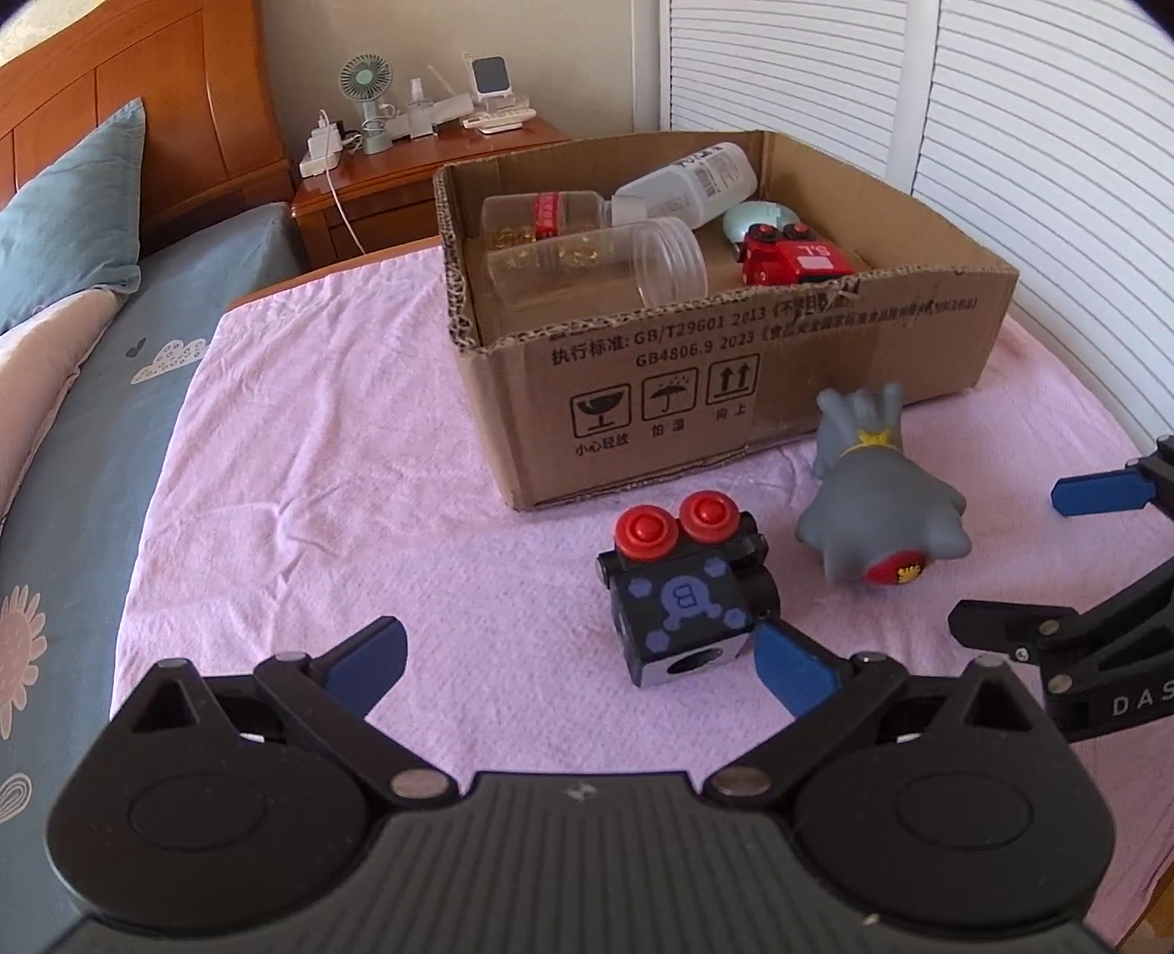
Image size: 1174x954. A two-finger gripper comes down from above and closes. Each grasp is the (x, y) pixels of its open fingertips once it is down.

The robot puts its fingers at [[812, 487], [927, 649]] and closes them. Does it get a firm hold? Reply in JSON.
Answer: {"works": false, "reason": "finger_hits_object"}

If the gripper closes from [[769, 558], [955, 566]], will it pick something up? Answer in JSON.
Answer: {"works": true}

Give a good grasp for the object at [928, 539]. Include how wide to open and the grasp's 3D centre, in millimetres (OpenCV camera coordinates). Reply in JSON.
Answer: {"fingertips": [[772, 498], [963, 586]], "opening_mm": 81, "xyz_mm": [104, 18, 174]}

